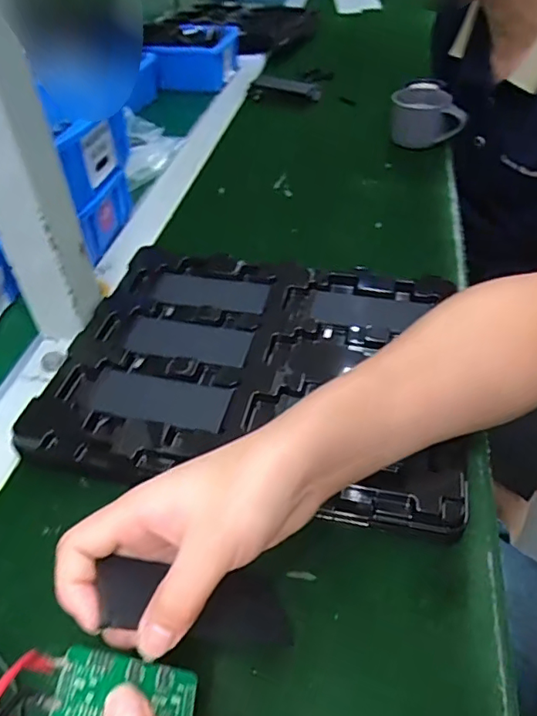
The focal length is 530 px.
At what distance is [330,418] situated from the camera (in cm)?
25.4

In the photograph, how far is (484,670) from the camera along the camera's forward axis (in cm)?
25.7

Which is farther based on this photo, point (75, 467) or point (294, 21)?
point (294, 21)

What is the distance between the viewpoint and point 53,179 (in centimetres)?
34.3

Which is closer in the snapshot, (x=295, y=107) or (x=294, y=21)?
(x=295, y=107)

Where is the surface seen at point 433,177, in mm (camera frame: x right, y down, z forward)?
(191, -209, 612)

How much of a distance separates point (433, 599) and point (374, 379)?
0.400 feet

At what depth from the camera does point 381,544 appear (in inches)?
11.91

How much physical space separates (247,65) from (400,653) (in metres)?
0.912

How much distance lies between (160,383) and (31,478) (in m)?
0.100

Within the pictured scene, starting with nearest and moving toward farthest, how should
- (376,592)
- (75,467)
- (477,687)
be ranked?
(477,687), (376,592), (75,467)

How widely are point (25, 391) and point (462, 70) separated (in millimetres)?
652

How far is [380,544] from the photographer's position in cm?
30.2

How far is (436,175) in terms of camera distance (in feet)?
2.020

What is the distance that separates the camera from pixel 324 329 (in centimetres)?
40.2

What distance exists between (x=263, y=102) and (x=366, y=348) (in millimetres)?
553

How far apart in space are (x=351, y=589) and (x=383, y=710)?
0.056 m

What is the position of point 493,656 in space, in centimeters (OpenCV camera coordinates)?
(11.1, 14.8, 26.0)

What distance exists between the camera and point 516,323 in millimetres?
311

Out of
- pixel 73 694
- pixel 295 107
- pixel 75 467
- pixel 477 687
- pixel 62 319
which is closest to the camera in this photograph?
pixel 73 694

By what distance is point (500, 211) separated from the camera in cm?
75.7

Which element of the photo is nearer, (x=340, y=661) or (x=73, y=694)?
(x=73, y=694)

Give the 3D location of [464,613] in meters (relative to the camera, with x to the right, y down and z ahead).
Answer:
(0.103, 0.134, 0.276)
